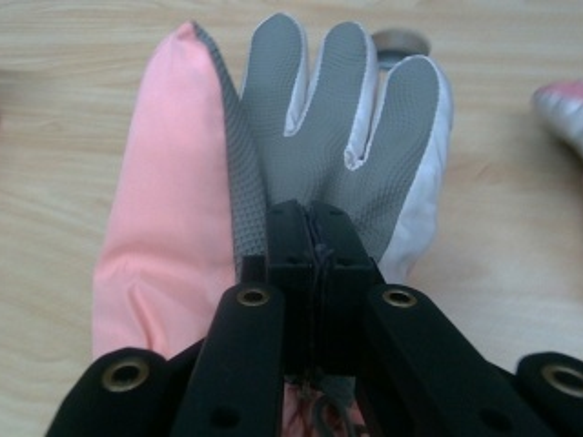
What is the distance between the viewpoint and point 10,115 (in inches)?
12.11

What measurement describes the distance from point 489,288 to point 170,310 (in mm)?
145

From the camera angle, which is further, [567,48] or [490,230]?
[567,48]

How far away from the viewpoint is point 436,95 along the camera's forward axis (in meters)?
0.13

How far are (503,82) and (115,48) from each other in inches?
12.13

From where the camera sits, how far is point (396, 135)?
12.5 centimetres

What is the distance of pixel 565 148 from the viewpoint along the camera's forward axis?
8.94 inches

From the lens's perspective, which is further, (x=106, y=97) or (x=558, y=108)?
(x=106, y=97)

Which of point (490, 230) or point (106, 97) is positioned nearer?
point (490, 230)

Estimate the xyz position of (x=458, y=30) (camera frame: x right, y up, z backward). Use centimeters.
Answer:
(11.9, 13.6, -29.2)

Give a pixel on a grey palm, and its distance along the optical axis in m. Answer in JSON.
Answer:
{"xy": [316, 117], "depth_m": 0.141}

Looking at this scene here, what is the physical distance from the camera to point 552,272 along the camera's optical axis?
191mm

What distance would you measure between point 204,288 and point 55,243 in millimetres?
158

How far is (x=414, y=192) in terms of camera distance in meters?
0.11

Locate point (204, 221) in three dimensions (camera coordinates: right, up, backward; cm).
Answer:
(-2.8, -0.1, -12.4)

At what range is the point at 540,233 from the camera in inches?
7.94

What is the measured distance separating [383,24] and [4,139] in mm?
307

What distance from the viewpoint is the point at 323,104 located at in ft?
0.47
